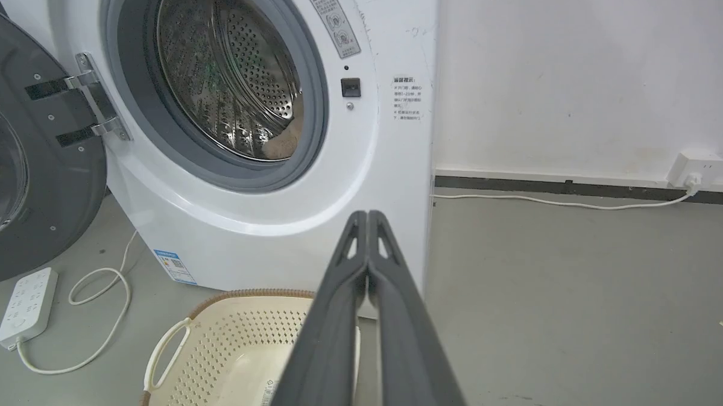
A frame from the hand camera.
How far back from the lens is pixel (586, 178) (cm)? 82.3 centimeters
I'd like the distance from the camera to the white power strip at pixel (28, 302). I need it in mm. 706 millimeters
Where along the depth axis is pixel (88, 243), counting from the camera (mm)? 929 millimeters
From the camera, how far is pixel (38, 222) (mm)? 463 millimeters
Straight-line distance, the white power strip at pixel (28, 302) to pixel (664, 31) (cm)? 164.9 centimeters
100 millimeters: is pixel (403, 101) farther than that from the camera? yes
